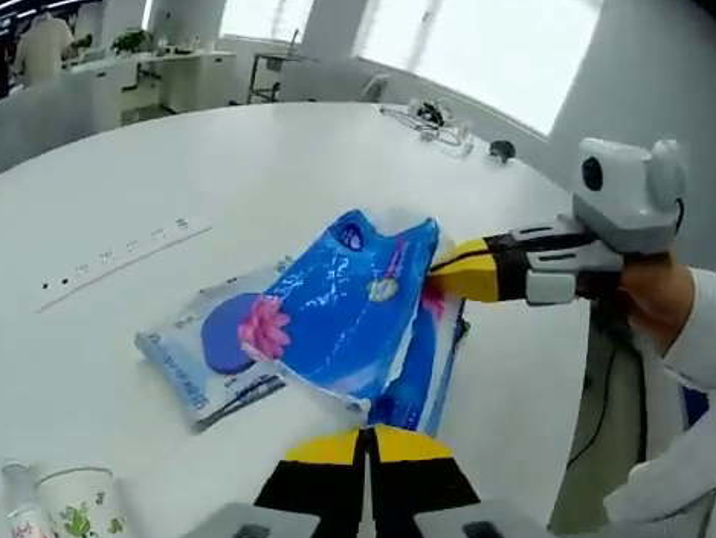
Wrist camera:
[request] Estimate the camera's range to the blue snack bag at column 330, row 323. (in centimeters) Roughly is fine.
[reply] 16cm.
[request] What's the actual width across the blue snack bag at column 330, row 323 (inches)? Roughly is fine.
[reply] 3in.
